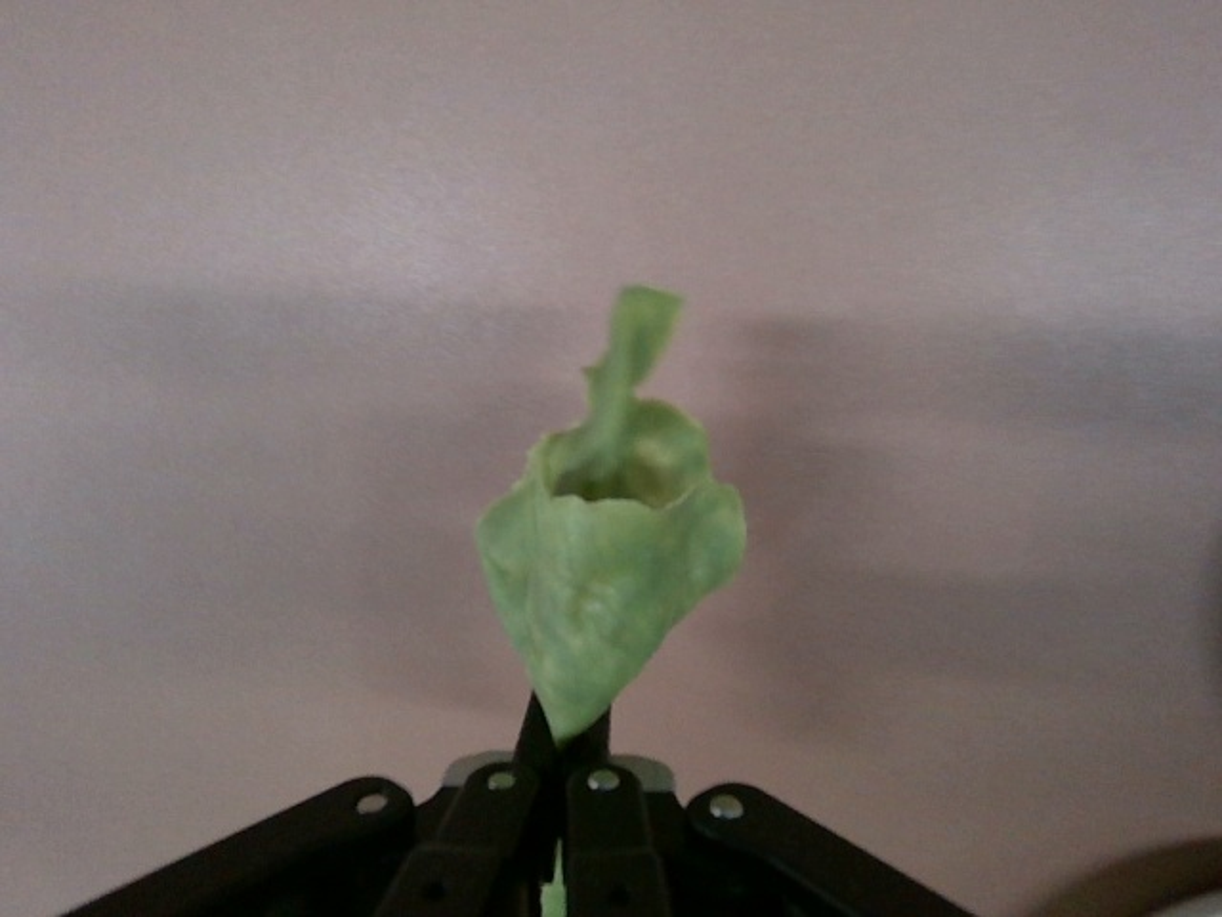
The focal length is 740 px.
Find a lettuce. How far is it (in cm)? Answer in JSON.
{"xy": [611, 556], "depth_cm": 12.6}
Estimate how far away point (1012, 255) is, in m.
0.224
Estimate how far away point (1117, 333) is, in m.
0.224
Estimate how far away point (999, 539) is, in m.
0.242
